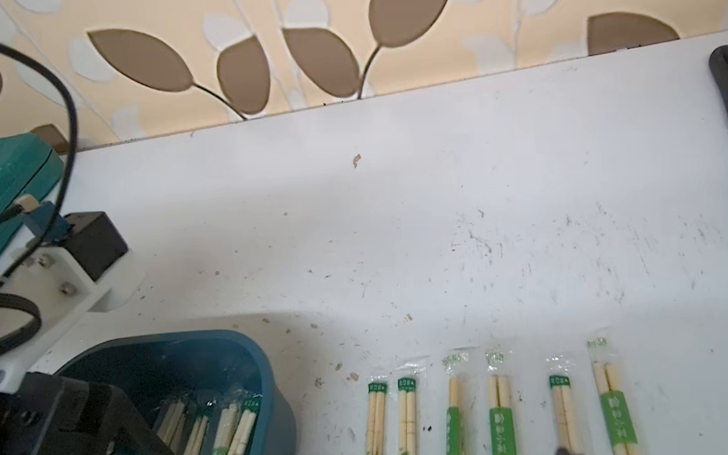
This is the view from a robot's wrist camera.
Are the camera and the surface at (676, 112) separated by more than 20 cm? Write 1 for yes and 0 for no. 1
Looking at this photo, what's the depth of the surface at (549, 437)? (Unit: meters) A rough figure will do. About 0.24 m.
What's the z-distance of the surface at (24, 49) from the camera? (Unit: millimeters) About 564 mm.
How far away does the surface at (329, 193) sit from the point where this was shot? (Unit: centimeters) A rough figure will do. About 43 cm.
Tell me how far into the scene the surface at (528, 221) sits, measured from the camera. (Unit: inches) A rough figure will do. About 13 in.
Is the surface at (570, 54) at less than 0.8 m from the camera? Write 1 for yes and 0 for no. 1
